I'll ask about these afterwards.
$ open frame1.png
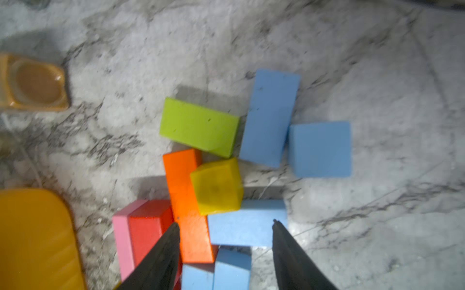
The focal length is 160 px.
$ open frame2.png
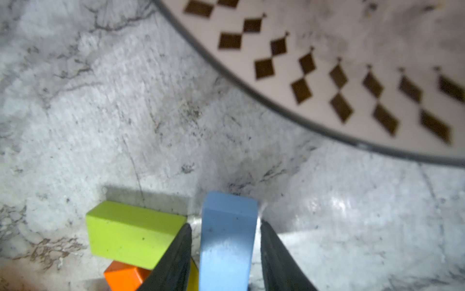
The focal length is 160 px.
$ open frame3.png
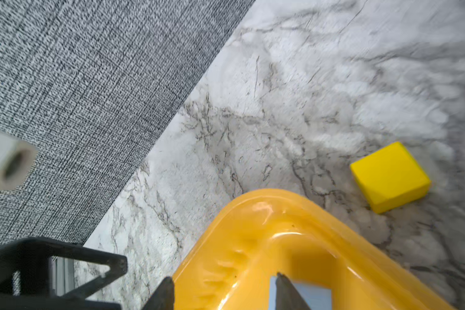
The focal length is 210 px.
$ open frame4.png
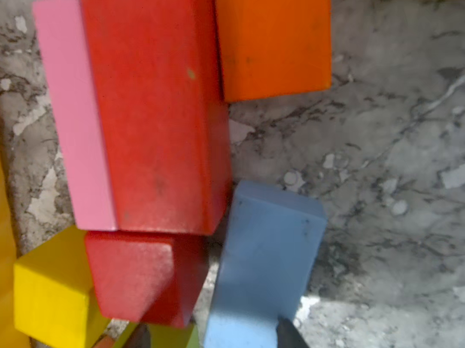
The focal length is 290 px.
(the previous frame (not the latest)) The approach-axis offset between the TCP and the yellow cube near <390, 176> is 5.3 centimetres.
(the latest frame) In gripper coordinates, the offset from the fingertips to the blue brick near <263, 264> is 1.5 centimetres to the right, 2.3 centimetres up and 0.8 centimetres forward.
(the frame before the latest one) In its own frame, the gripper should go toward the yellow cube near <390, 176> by 10.2 centimetres to the right and 2.8 centimetres up.
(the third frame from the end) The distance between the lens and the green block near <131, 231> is 9.5 centimetres.
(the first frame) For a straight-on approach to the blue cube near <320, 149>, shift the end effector 5.3 centimetres to the right and 4.2 centimetres up.
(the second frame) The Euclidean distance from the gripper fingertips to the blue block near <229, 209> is 2.4 centimetres.
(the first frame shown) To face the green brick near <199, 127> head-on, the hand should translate 2.2 centimetres to the left and 4.1 centimetres up.
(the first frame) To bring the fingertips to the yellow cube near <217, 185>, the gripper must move 0.7 centimetres to the left, 1.4 centimetres up and 2.3 centimetres forward.
